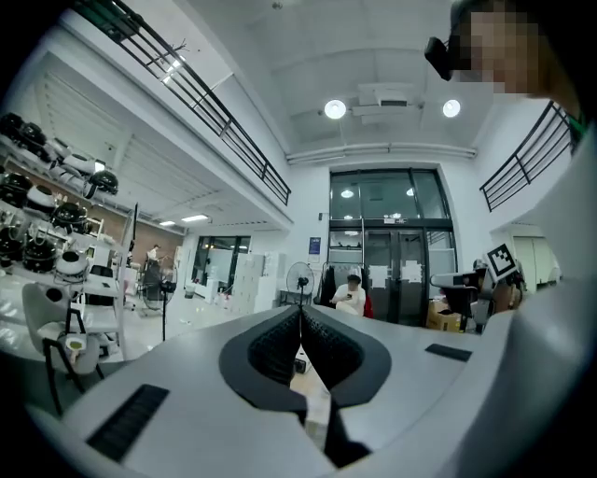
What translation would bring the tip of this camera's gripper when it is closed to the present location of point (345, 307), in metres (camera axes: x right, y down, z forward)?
(0.793, 1.157, 2.111)

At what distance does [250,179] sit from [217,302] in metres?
3.964

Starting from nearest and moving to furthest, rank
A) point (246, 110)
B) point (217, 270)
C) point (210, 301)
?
1. point (246, 110)
2. point (210, 301)
3. point (217, 270)

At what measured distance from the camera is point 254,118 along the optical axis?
288.3cm

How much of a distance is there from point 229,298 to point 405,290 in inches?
199.15

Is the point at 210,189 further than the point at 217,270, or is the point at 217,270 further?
the point at 217,270

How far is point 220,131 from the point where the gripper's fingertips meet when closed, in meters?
3.035

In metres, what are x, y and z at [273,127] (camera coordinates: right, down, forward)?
(-0.748, -3.269, 3.544)

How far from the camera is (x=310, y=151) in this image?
4255 mm

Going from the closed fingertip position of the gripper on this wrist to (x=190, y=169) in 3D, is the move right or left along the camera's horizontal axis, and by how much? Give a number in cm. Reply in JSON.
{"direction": "left", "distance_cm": 156.7}

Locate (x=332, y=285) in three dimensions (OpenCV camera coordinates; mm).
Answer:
(863, 1233, 3480)

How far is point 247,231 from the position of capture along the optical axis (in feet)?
15.888

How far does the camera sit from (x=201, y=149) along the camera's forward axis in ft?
4.938

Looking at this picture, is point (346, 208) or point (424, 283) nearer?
point (424, 283)

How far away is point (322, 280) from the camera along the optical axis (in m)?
3.494

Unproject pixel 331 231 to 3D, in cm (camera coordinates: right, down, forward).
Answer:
(98.1, -16.3, 418.2)

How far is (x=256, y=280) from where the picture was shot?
3715mm

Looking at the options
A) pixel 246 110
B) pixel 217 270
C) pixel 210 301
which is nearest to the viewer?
pixel 246 110

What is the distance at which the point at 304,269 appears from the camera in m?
3.245

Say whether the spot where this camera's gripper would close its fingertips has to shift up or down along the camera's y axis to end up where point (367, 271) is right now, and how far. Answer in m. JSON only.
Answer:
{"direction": "down", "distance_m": 0.859}

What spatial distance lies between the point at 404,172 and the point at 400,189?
0.796 meters

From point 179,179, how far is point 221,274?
3998 millimetres

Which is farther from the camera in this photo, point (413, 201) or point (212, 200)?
point (413, 201)

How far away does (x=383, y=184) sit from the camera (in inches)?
161.02

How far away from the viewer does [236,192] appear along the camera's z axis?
7.445 feet

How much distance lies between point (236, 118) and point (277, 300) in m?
4.425

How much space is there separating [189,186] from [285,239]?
2859 millimetres
